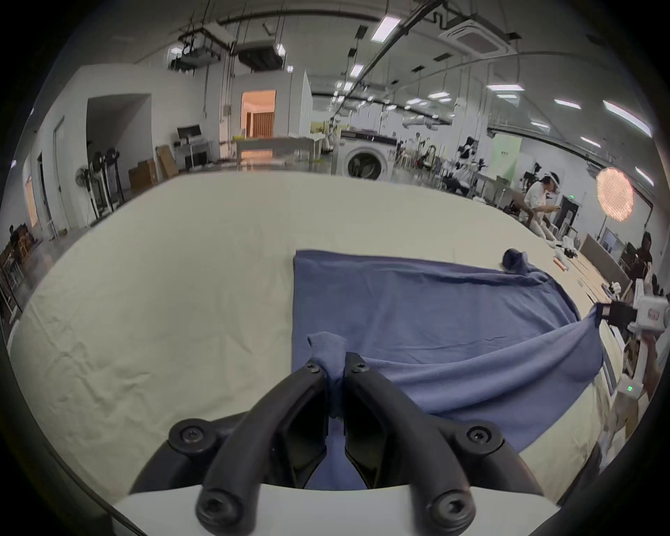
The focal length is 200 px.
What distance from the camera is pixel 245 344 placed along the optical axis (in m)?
0.175

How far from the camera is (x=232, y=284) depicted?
23.7 cm

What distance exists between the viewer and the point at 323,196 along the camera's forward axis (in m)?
0.554

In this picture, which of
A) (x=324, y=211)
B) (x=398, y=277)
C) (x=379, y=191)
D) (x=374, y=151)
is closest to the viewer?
(x=398, y=277)

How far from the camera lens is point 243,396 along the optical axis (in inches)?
5.30

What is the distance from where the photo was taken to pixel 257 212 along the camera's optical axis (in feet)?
1.376

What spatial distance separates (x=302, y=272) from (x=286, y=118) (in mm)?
6948

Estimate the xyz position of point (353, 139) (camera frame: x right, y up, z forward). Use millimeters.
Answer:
(174, 1239, 1637)

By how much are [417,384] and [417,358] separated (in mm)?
30

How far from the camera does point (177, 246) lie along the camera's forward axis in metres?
0.288

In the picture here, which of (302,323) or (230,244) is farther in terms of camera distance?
(230,244)

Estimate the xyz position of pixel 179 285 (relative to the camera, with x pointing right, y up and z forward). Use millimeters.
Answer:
(-217, -23, 219)

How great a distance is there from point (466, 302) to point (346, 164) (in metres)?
1.907

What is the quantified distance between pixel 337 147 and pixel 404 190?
4.152 feet

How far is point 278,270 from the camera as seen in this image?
0.886 feet

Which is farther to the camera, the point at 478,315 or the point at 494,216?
the point at 494,216

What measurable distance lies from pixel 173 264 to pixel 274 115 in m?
7.025

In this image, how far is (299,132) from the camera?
211.96 inches

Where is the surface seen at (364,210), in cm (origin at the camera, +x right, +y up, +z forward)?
(7.4, 15.0, 49.5)

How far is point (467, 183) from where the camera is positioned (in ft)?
13.663

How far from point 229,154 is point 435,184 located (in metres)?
6.464

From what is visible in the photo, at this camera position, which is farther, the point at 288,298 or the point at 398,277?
the point at 398,277

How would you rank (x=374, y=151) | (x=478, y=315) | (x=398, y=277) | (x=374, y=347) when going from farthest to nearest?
(x=374, y=151) > (x=398, y=277) > (x=478, y=315) > (x=374, y=347)
